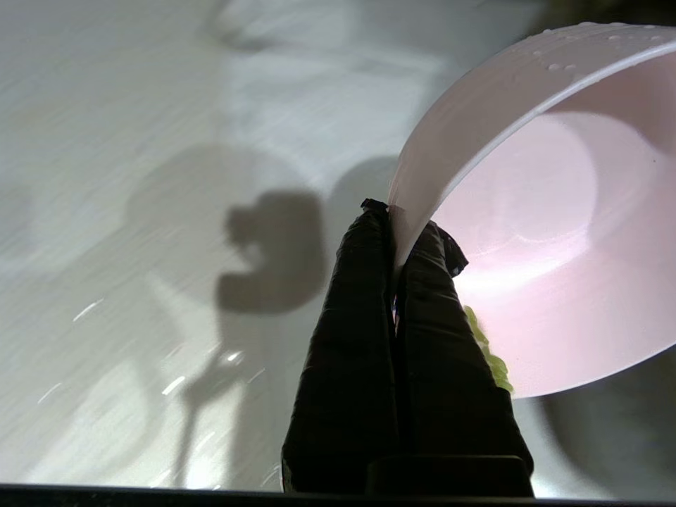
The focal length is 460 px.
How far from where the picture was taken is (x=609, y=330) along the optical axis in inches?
6.63

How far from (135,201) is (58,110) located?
92 mm

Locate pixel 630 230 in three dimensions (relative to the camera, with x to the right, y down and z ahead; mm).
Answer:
(109, -9, 169)

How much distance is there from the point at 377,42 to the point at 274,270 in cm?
24.2

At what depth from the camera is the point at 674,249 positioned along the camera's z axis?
0.528ft

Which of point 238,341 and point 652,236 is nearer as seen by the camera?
point 652,236

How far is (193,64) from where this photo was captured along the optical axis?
38.5 centimetres

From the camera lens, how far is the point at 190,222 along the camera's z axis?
347mm

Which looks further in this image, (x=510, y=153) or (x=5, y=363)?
(x=5, y=363)

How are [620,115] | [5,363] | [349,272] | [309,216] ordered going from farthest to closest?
[309,216]
[5,363]
[620,115]
[349,272]

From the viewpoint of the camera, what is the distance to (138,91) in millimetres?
368

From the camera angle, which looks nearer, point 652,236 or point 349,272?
point 349,272

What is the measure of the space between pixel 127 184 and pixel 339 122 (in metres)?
0.18

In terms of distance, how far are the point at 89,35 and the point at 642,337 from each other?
1.406 ft

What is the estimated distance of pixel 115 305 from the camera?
0.32 metres

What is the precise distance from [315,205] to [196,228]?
0.313 feet

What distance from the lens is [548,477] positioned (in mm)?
323

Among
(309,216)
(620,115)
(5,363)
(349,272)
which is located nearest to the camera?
(349,272)

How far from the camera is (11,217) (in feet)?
1.03

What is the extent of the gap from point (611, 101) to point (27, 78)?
0.39m

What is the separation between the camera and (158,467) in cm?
29.1

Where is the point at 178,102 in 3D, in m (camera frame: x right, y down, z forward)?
(-0.130, -0.123, 0.373)

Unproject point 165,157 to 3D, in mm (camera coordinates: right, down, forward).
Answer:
(-134, -75, 358)
